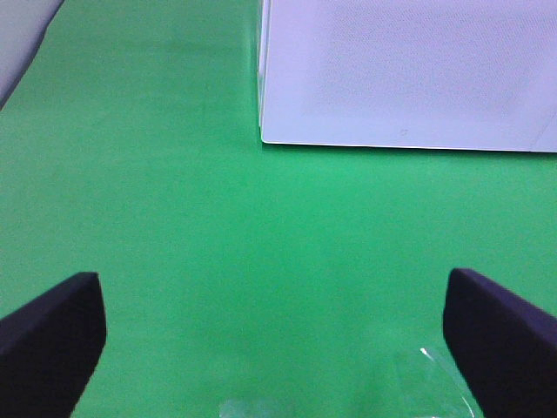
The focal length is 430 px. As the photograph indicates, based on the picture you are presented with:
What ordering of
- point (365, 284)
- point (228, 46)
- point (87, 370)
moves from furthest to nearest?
1. point (228, 46)
2. point (365, 284)
3. point (87, 370)

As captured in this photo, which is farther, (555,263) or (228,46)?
(228,46)

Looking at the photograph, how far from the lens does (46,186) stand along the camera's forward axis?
44.6 centimetres

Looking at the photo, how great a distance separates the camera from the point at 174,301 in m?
0.365

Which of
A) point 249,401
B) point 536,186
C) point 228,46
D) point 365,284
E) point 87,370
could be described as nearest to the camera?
point 87,370

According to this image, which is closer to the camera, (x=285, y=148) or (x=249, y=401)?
(x=249, y=401)

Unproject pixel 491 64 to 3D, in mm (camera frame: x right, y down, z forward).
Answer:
(206, -121, 417)

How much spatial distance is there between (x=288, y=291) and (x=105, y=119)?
0.317m

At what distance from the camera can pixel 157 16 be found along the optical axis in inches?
27.94

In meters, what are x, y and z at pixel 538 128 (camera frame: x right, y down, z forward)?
(0.288, -0.068, 0.478)

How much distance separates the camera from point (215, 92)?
0.577 meters

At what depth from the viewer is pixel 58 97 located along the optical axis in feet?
1.809

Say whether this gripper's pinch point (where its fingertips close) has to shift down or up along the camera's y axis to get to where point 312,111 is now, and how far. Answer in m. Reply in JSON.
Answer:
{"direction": "up", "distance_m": 0.115}

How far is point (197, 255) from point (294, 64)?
0.663 ft

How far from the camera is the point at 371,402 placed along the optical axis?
12.62 inches

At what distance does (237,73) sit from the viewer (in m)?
0.610

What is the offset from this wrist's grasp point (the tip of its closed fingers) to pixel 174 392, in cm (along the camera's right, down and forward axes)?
(-7.5, 11.6, 19.6)

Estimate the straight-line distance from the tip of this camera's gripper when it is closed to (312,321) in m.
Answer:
0.254

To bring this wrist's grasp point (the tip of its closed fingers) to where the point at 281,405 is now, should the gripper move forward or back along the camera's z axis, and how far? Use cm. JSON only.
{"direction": "forward", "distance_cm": 19.5}

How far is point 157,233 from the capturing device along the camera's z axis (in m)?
0.412

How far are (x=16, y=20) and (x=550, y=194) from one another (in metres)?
0.713

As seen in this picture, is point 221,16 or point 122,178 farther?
point 221,16

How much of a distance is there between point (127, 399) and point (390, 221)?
0.282m

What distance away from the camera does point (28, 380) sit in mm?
86

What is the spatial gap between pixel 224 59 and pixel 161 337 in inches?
16.69

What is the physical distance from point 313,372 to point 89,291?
0.261 m

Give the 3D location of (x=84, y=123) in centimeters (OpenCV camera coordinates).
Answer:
(-23.1, -8.0, 52.0)
